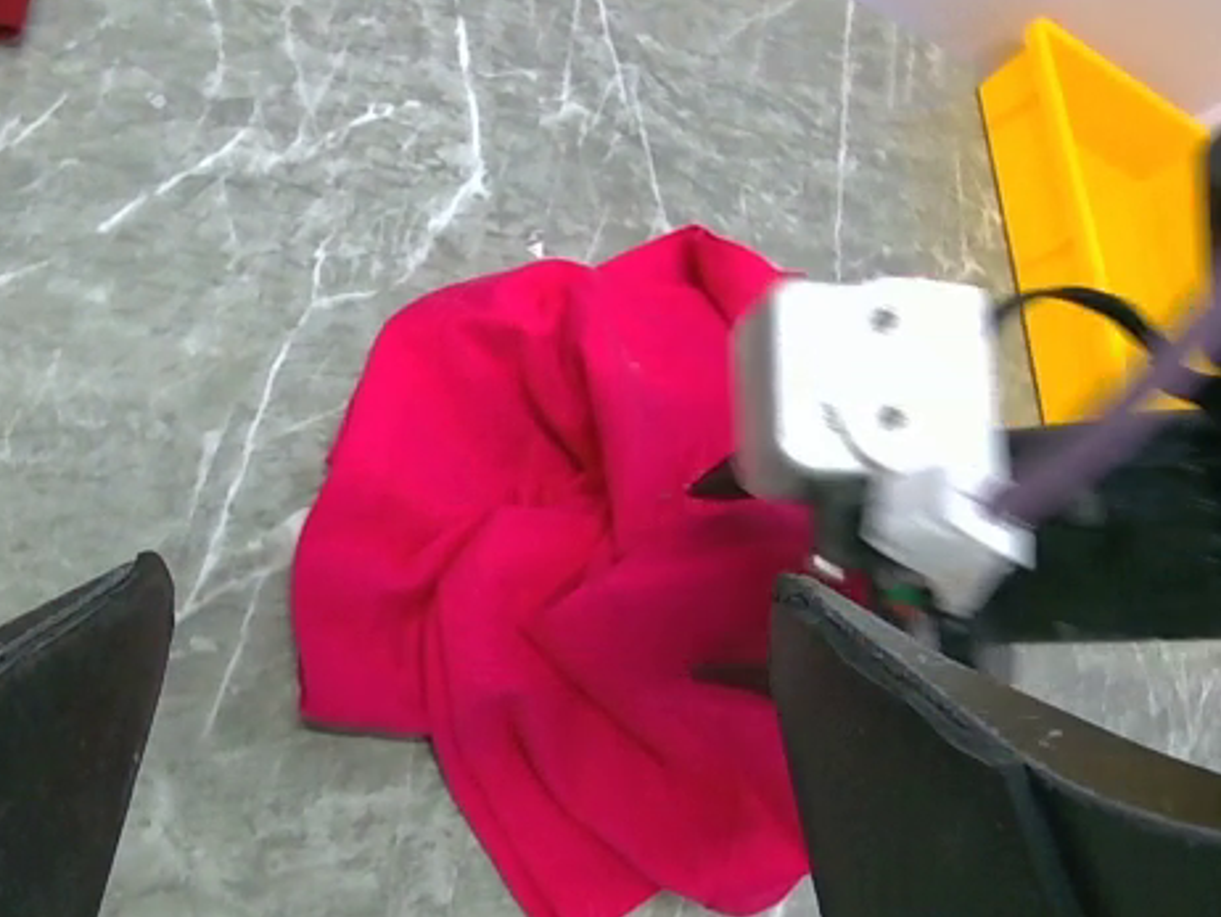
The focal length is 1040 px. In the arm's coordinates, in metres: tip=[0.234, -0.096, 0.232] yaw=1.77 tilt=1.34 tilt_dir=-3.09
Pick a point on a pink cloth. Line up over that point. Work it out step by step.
Pink cloth: pixel (516, 582)
Where the gripper would land: (115, 764)
Error right in the picture: about 0.127 m
Error up in the picture: about 0.073 m
Picture right, in the arm's axes = (cos(yaw), sin(yaw)) = (cos(1.77), sin(1.77)) = (-0.198, 0.980)
Picture up, in the arm's axes = (-sin(yaw), cos(yaw)) = (-0.980, -0.198)
Move = error right * picture right + error up * picture up = 0.127 * (-0.198, 0.980) + 0.073 * (-0.980, -0.198) = (-0.097, 0.110) m
Target = tip + move = (0.234, -0.096) + (-0.097, 0.110) = (0.137, 0.014) m
Length of the move = sqrt((-0.097)^2 + 0.110^2) = 0.147 m
Already lined up (within 0.02 m)? 0.147 >= 0.02, so no
